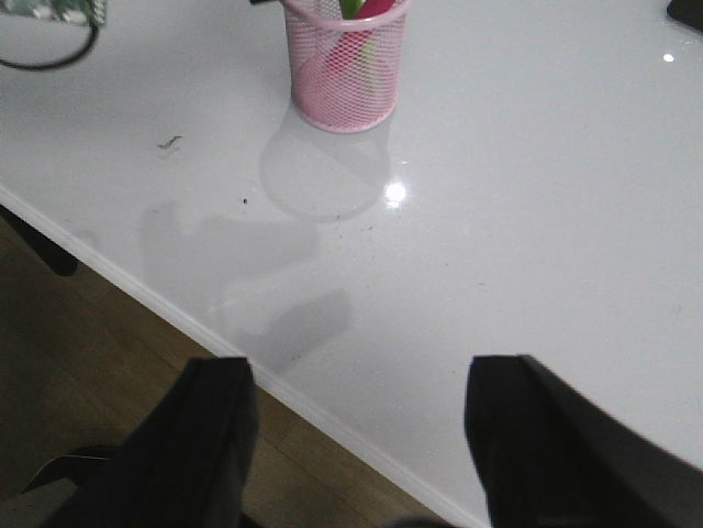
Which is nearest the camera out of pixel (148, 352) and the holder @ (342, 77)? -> The holder @ (342, 77) is the nearer one.
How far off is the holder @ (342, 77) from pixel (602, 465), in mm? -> The distance is about 312 millimetres.
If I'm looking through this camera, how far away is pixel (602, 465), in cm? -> Roughly 7.5 centimetres from the viewpoint.
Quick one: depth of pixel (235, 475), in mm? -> That's 94 millimetres.
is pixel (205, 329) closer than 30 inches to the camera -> yes
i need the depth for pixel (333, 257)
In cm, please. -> It's roughly 35.2 centimetres from the lens.
